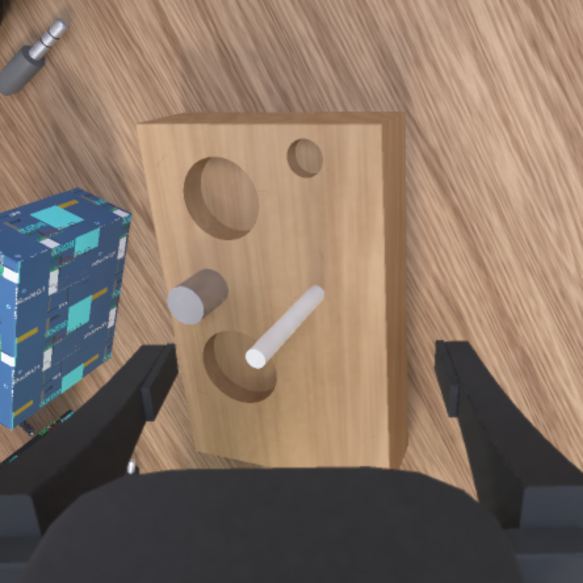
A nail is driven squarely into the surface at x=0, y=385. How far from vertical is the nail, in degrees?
about 0°
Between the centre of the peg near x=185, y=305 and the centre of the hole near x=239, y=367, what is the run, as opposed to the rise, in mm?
about 47 mm
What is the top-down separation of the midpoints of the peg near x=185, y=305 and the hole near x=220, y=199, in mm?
about 47 mm
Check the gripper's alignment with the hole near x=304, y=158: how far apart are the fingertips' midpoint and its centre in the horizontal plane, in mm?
about 53 mm
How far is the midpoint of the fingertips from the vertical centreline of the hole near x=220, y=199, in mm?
about 86 mm
